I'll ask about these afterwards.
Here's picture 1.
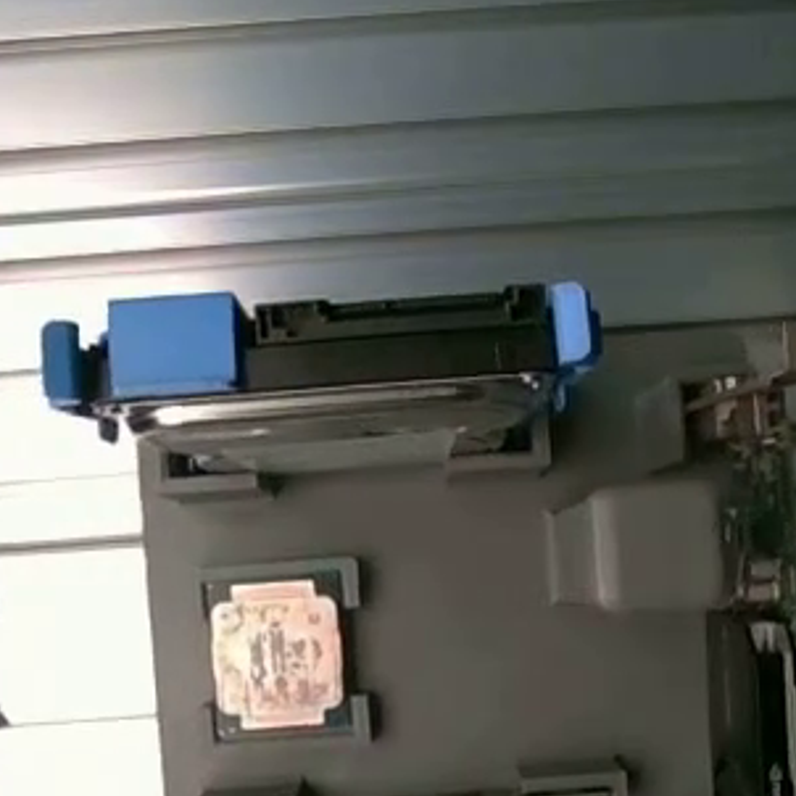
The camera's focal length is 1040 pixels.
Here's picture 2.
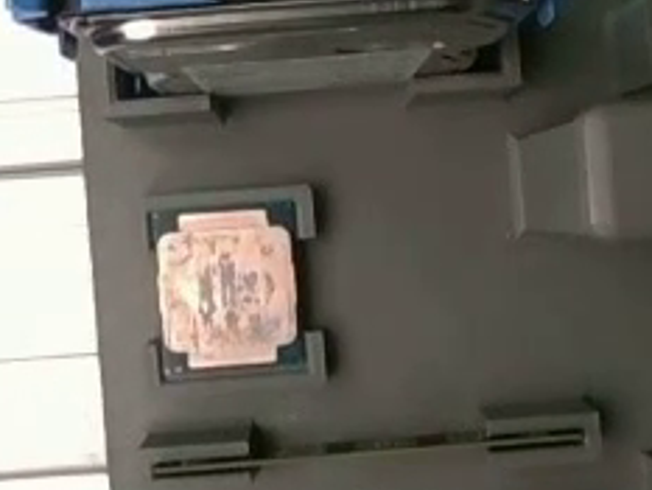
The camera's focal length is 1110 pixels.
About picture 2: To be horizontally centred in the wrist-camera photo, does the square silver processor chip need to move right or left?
right

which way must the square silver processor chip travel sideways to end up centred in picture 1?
right

